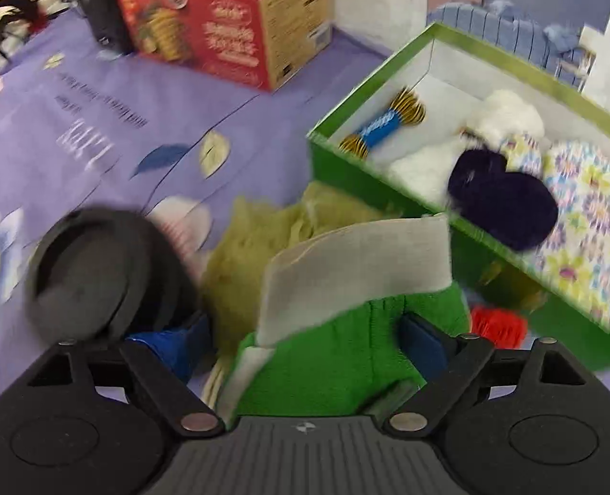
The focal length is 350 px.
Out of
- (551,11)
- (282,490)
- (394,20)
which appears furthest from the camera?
(394,20)

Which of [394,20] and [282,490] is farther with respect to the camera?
[394,20]

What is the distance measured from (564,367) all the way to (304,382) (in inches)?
3.10

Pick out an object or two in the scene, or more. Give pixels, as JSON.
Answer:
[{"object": "dark pompom", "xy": [505, 202]}, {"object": "green cloth", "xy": [340, 360]}, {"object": "green box", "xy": [488, 250]}]

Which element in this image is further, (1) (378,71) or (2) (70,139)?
(2) (70,139)

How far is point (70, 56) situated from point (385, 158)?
1.549ft

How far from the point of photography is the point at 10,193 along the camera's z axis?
0.895 ft

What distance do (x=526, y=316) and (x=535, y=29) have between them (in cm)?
26.6

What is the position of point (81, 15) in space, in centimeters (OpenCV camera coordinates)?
(-39.8, -40.3, 43.5)

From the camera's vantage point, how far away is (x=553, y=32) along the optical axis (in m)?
0.23

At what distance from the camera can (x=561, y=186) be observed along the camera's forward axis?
219mm

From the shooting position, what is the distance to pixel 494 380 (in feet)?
0.26

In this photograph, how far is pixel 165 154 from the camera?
0.28 m

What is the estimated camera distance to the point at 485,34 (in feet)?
0.91

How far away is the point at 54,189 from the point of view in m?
0.27

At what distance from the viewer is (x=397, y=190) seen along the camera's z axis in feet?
0.62

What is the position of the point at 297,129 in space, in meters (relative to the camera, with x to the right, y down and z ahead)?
(-0.006, -0.098, 0.284)

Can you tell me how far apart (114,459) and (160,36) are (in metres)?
0.41
